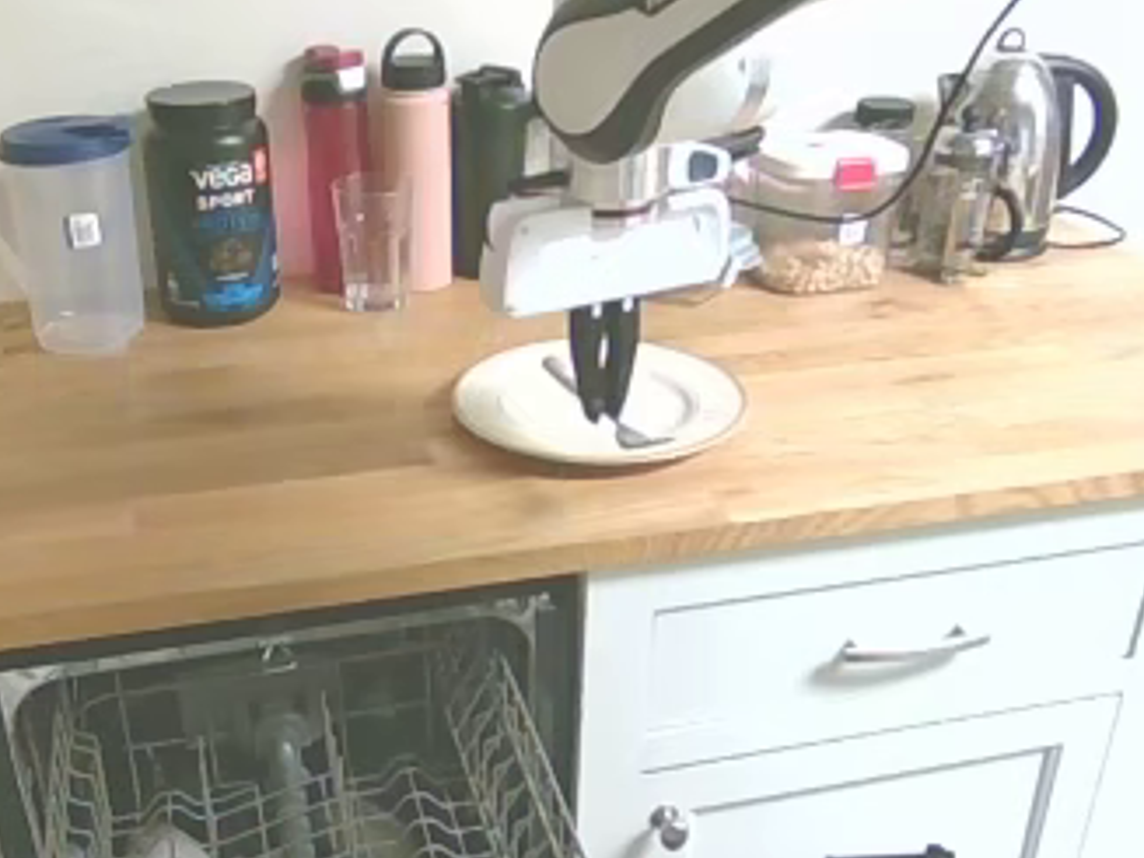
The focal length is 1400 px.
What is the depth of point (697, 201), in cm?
99.4
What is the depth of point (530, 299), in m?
0.970
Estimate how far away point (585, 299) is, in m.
0.992
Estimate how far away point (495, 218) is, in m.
0.951
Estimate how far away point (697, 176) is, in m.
0.978
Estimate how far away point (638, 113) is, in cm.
79.6
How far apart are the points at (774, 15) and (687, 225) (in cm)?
29.3
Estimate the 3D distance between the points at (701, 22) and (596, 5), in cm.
7.4
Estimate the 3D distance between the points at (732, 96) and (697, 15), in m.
0.096
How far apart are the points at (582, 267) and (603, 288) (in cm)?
2.6
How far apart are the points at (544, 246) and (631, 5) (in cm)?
21.3
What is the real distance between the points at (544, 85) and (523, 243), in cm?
14.0
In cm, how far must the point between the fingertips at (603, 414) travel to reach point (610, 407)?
1.2
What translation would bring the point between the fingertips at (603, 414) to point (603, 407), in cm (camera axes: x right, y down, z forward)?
-0.2, -0.4, -1.6
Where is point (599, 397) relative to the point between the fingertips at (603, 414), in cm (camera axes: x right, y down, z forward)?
-0.6, -1.2, -2.2
